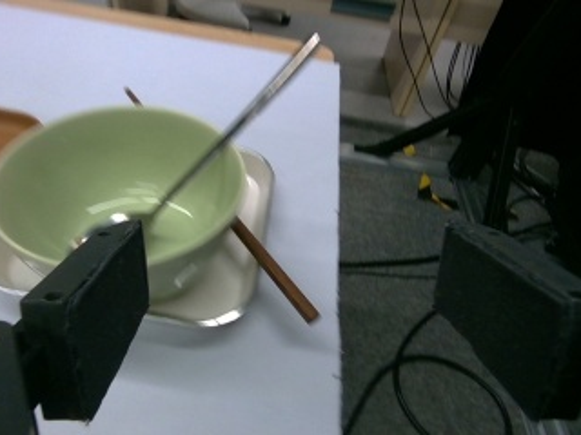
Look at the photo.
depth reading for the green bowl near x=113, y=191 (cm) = 23.9
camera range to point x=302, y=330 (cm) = 22.0
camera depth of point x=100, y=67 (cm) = 37.6
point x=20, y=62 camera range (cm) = 36.2
